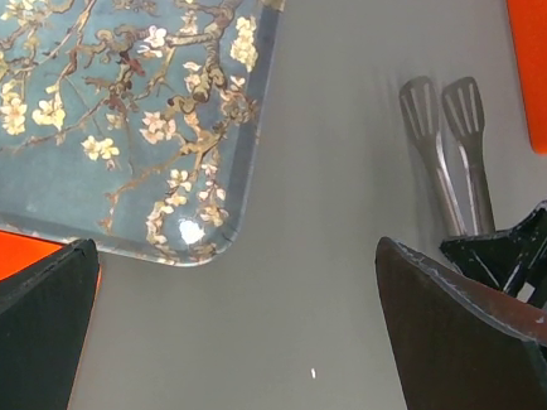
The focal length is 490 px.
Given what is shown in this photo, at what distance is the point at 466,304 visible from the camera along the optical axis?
0.316 feet

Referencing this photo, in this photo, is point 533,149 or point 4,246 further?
point 533,149

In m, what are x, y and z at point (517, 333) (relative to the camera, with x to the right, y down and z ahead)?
(0.038, 0.020, 0.082)

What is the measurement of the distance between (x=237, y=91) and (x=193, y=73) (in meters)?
0.04

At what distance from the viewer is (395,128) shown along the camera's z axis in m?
0.47

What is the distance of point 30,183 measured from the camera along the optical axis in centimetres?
30.4

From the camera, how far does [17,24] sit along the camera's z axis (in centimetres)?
30.4

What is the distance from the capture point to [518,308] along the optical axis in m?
0.10

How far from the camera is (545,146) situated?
0.56m

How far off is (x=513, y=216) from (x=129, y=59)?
1.399 ft

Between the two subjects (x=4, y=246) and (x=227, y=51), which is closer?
(x=4, y=246)

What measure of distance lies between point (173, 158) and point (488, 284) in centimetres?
26.5

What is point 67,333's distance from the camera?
0.12m

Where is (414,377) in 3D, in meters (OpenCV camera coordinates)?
(0.033, 0.041, 0.122)

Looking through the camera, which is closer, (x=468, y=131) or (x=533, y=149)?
(x=468, y=131)

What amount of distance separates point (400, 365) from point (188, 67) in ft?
0.95

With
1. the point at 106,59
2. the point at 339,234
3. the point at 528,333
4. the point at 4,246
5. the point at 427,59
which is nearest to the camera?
the point at 528,333

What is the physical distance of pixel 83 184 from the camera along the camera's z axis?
1.051 feet

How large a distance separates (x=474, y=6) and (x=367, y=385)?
0.41m

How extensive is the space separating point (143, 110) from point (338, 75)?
0.18 metres

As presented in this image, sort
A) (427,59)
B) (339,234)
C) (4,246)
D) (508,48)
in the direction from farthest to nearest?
(508,48) → (427,59) → (339,234) → (4,246)

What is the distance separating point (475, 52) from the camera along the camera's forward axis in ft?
1.76

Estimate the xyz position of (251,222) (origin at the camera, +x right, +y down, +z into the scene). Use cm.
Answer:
(-1.8, 1.3, 38.5)
